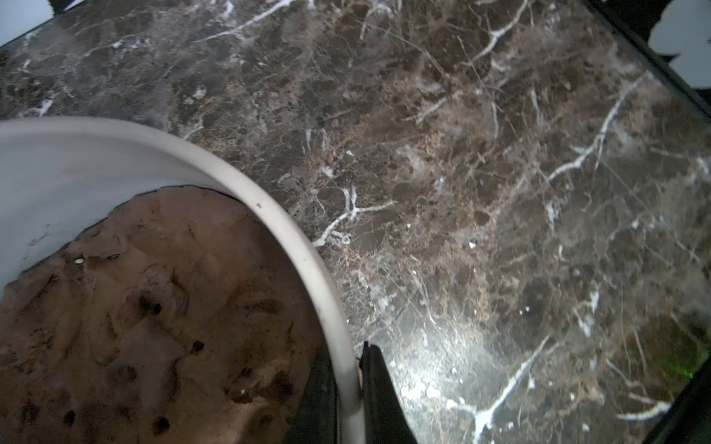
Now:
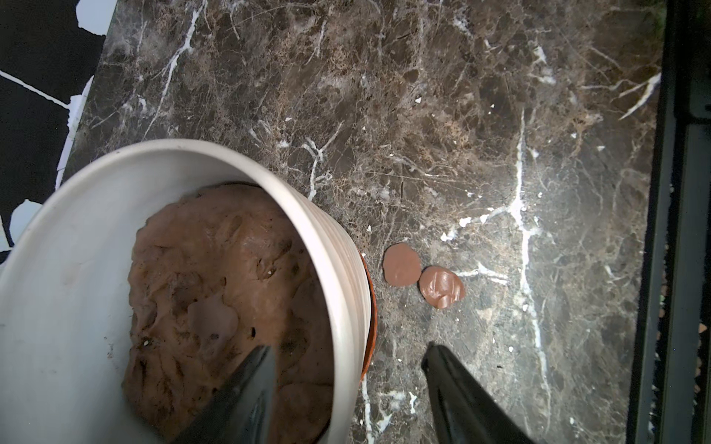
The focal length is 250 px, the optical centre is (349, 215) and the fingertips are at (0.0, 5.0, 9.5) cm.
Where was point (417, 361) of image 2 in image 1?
out of view
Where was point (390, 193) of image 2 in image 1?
[388, 306]
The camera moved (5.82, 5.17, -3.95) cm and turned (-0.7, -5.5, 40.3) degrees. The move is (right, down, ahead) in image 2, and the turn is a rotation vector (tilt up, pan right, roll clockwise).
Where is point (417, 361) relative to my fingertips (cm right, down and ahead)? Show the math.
In image 1: out of view, so can't triangulate
Estimated depth: about 25.2 cm
Right of the camera: about 6.9 cm
Down from the camera: about 13.8 cm
From the fingertips = (right, down, depth) - fingertips = (6.9, 13.8, 25.2) - (0.0, 5.0, 9.5) = (6.9, 8.8, 15.7) cm
Would the fingertips close on that exact spot? no
